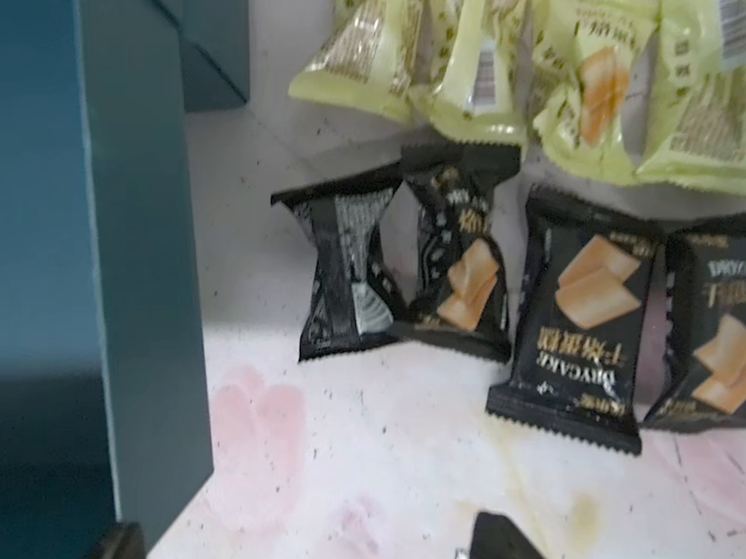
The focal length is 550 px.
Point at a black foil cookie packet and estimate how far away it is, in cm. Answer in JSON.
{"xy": [355, 299], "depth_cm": 21.0}
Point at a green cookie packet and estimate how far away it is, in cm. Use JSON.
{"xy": [732, 15], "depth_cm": 20.2}
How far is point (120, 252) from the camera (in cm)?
13.2
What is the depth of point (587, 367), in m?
0.209
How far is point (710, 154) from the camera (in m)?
0.199
